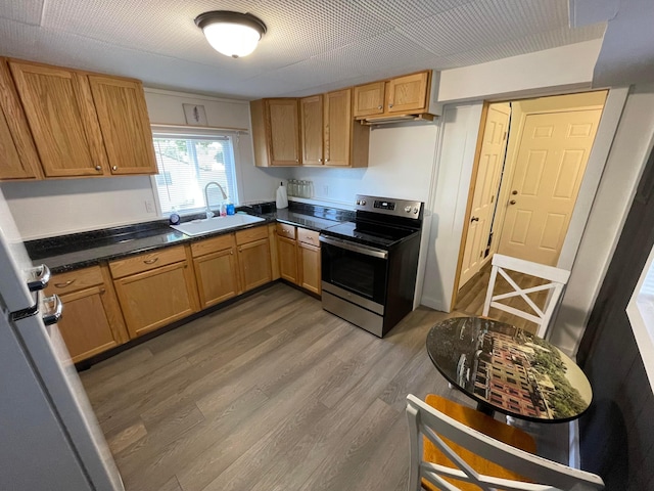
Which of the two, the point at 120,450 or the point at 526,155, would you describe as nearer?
the point at 120,450

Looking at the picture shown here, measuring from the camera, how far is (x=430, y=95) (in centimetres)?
207

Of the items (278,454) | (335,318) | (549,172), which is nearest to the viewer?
(278,454)

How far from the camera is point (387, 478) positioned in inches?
54.2

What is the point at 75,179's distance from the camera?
2.17 m

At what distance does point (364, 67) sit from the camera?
1955 mm

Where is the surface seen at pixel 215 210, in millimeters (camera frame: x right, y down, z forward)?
(-1338, -422, 3178)

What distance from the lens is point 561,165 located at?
3.34 metres

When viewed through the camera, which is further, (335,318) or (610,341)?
(335,318)

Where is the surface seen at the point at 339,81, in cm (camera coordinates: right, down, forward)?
(11, -143, 232)

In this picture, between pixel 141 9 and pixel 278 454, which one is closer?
pixel 141 9

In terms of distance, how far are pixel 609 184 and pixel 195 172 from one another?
3.54 meters

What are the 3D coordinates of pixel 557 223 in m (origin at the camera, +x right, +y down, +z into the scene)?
(3.04, -0.29, 3.51)

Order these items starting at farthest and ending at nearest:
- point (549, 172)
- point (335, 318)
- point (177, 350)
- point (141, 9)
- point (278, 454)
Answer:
point (549, 172) > point (335, 318) > point (177, 350) > point (278, 454) > point (141, 9)

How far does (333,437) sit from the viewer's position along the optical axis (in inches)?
62.2

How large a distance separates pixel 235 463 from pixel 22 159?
2366mm

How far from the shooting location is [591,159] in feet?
5.70

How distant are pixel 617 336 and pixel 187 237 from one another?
2.96 meters

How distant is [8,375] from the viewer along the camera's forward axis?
0.72 m

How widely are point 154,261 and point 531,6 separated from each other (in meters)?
2.84

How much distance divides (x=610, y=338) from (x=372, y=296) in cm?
145

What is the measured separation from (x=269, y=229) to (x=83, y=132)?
1730 millimetres

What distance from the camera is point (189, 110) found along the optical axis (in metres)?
2.74
